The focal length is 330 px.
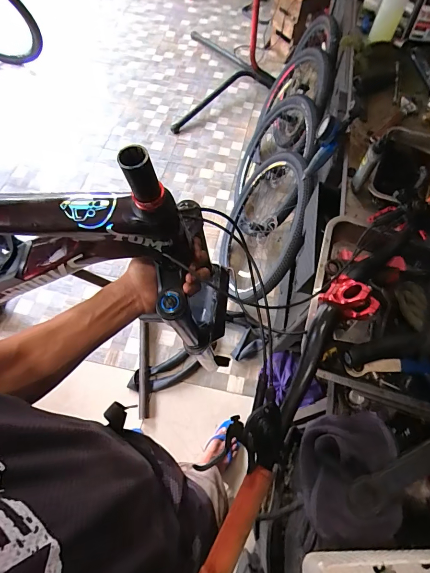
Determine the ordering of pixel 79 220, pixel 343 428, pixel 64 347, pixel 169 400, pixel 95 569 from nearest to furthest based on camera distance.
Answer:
1. pixel 95 569
2. pixel 79 220
3. pixel 64 347
4. pixel 343 428
5. pixel 169 400

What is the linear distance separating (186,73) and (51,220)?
2.419m

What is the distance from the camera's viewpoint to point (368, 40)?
104.0 centimetres

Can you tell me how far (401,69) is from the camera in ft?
3.158

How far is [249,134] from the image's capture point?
6.887 ft

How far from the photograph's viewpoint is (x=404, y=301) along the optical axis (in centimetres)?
51.8

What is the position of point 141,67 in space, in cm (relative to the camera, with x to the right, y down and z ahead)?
(-49.0, -148.1, 225.9)

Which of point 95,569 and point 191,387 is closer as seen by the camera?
point 95,569

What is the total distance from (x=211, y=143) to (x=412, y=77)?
52.63 inches

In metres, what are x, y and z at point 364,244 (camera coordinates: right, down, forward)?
(0.256, -0.072, 0.552)

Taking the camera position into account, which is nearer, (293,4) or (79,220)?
(79,220)

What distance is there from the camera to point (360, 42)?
3.168ft

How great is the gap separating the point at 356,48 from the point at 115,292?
1057 mm

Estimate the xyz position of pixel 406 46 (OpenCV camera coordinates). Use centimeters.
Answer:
(60.5, -75.8, 100.2)

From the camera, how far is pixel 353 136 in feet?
2.761

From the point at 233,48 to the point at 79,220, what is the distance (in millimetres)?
2596

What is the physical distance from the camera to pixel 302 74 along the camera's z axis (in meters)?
1.677

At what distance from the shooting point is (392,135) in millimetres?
836

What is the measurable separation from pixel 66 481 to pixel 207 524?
328 mm

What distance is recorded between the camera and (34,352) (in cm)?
41.7

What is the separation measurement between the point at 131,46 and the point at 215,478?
8.846ft

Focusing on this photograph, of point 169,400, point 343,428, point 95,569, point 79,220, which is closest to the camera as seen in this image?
point 95,569
